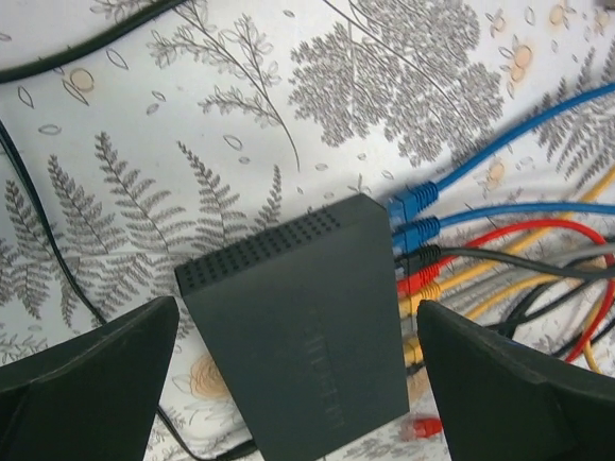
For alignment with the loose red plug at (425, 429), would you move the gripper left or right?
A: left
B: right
B
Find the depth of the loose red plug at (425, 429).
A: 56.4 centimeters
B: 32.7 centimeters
B
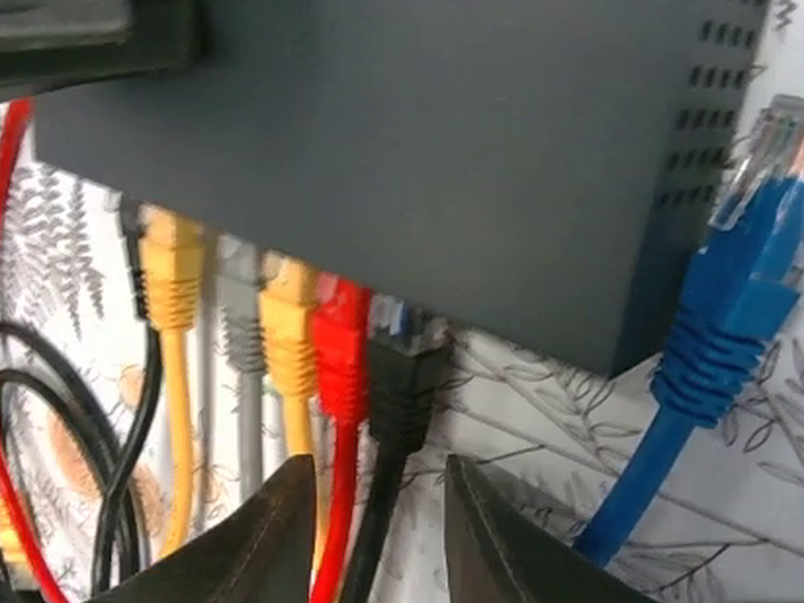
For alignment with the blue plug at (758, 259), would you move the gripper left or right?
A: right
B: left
A
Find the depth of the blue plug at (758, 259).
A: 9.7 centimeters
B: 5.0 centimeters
A
